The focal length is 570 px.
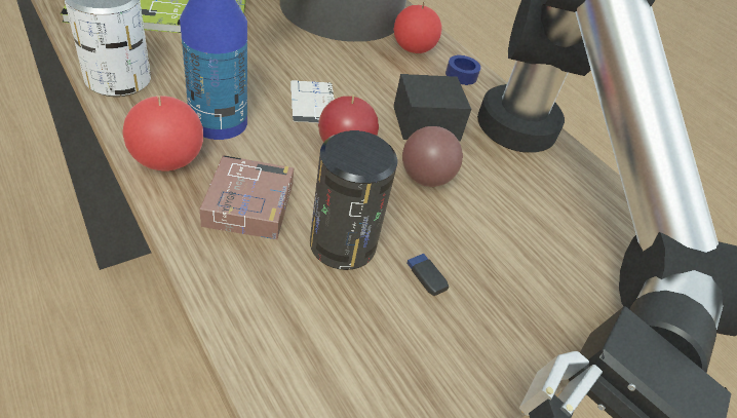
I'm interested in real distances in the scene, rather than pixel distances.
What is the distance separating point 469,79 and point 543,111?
0.140 metres

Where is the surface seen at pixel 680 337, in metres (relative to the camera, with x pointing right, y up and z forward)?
(0.227, -0.093, 0.411)

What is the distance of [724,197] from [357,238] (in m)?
2.018

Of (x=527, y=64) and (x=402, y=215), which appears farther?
(x=527, y=64)

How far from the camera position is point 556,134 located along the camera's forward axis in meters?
0.709

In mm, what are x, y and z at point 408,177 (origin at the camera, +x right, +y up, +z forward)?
(45, 36, 650)

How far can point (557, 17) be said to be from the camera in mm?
580

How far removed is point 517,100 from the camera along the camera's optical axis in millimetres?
692

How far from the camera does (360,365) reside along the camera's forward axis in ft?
1.562

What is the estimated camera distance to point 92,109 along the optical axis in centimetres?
64.9

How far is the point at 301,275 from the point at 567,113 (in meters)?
1.999

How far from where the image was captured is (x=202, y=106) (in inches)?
24.16

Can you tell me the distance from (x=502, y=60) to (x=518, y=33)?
1.960 metres

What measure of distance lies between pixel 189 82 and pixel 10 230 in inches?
45.96

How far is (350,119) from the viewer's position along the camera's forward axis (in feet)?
2.014

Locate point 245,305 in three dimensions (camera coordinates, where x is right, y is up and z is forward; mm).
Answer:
(-108, -85, 500)

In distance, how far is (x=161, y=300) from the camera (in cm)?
141.0

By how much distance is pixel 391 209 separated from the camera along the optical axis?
0.610 meters

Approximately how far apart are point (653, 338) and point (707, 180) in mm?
2013
